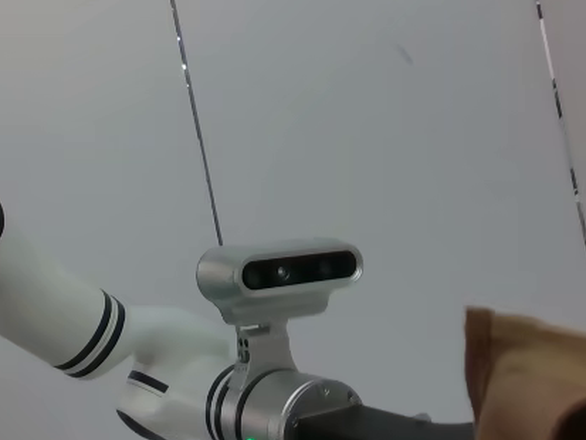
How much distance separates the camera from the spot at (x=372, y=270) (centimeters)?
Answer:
90.2 cm.
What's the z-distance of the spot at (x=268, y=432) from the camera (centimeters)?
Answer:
45.0 cm.
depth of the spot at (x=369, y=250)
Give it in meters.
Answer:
0.901 m.
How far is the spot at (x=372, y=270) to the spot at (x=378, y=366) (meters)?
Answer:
0.100 m.
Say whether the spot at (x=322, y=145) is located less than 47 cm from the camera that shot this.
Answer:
Nope.
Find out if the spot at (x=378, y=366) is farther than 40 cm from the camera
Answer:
Yep.
